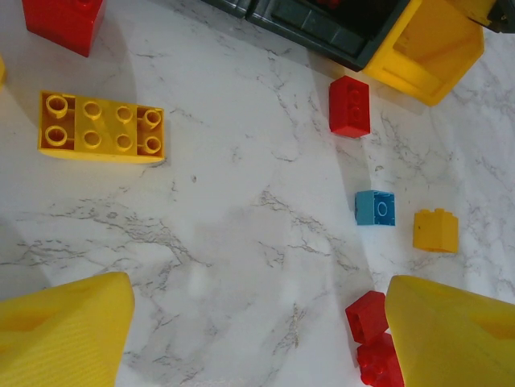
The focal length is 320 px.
### With x set to the blue brick seen at <374, 205>'s center column, would img[:, x:] contain the yellow brick seen at <81, 128>'s center?
no

### Suppose the blue brick seen at <374, 205> is to be moved into the yellow brick seen at <81, 128>'s column of the photo. Is the needed shift toward the left?
yes

